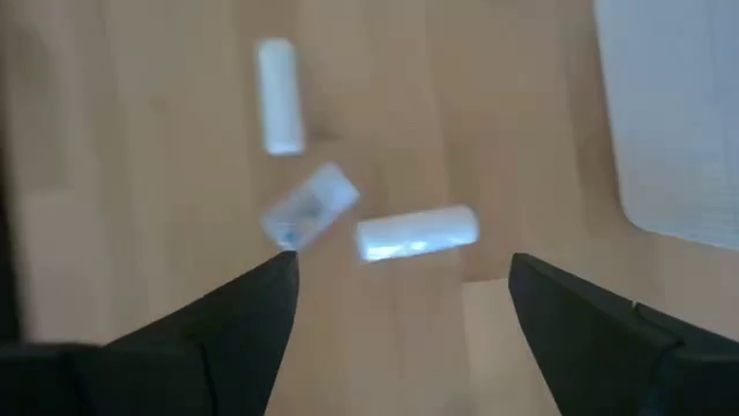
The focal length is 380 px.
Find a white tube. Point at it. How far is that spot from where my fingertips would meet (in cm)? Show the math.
Where the fingertips would meet: at (405, 273), depth ≈ 10.9 cm
White tube: at (417, 231), depth ≈ 24.9 cm
Forward = object depth - fingertip depth = 24.9 - 10.9 = 14.0 cm
Right of the fingertips ≈ 2.1 cm
Down from the fingertips ≈ -0.4 cm
Straight-line distance = √(forward² + right² + down²) = √(14.0² + 2.1² + (-0.4)²) = 14.2 cm
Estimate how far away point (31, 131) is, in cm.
27.8
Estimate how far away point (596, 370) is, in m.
0.07
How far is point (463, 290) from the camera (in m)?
0.27
